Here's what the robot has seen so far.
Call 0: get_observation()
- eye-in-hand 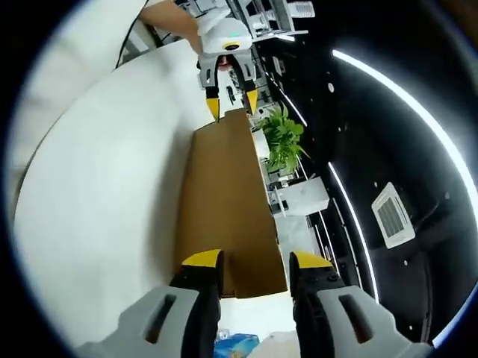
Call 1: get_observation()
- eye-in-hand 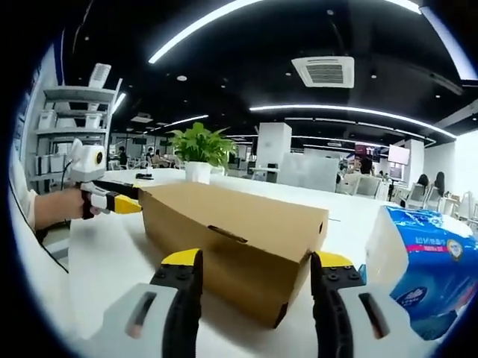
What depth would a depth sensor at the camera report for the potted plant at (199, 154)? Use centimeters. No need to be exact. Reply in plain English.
75 centimeters or so.
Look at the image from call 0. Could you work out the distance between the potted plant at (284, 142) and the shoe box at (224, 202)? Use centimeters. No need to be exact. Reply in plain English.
68 centimeters or so.
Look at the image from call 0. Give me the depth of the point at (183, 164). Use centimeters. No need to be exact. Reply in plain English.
Depth: 23 centimeters.
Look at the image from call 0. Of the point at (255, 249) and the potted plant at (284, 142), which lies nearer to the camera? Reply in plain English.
The point at (255, 249), I think.
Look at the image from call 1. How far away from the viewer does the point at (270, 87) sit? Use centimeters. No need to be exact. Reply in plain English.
Close to 301 centimeters.
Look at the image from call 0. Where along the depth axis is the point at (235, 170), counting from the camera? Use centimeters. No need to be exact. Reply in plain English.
18 centimeters or so.
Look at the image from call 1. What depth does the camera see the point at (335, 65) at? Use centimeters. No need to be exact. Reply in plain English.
I'd say 160 centimeters.
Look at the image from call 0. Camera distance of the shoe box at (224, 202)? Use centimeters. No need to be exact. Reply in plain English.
Maybe 16 centimeters.
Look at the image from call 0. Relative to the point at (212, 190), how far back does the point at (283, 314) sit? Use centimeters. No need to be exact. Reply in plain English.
32 centimeters.
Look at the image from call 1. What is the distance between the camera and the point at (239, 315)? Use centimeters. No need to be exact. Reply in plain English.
About 12 centimeters.
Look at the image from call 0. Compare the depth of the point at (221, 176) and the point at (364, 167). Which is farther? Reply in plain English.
My answer is the point at (364, 167).
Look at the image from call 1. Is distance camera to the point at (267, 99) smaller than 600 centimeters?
Yes.
